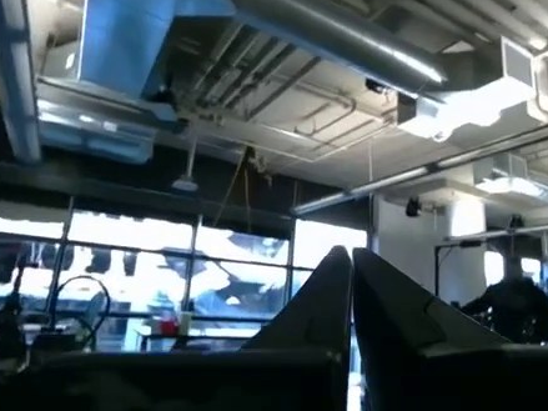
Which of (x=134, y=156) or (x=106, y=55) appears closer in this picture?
(x=106, y=55)

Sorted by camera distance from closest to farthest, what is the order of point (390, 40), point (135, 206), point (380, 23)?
1. point (390, 40)
2. point (380, 23)
3. point (135, 206)

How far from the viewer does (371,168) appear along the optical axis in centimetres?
428.7

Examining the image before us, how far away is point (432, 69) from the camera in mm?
2210

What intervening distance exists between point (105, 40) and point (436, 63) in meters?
1.833

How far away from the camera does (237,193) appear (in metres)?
4.701

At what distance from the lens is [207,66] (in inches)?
120.30

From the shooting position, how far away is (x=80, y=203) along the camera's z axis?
13.588 feet

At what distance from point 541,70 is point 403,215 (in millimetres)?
2746

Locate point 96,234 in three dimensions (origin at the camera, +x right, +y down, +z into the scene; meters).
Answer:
(-1.694, 0.277, 4.153)

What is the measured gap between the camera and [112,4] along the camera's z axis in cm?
203.2

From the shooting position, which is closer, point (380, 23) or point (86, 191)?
point (380, 23)

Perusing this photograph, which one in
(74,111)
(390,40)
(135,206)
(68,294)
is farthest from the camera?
(135,206)

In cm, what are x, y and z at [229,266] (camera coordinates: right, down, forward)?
(-46.9, 66.0, 450.1)

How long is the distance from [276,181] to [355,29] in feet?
9.807

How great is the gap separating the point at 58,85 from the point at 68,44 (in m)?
0.385

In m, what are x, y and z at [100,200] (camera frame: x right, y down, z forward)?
(-1.677, -0.050, 4.193)

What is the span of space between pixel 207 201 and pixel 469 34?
122.54 inches

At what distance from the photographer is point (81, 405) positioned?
3.7cm

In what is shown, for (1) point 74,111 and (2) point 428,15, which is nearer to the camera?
(2) point 428,15

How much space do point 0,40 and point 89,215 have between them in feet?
7.109

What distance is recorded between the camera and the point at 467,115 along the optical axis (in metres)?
2.506

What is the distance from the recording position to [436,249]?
492.0 centimetres
